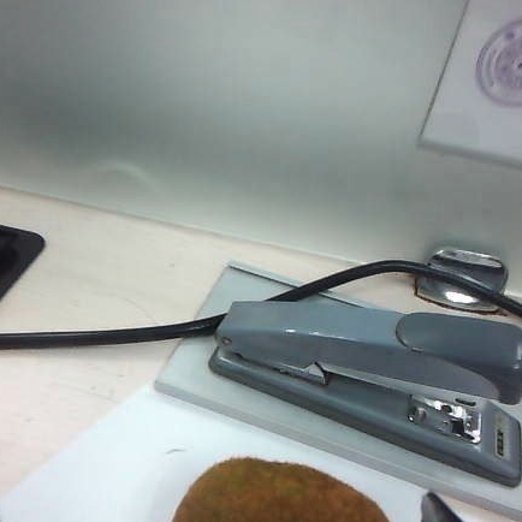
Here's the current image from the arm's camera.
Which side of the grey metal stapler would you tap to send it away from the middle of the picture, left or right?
left
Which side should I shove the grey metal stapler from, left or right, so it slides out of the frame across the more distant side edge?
right
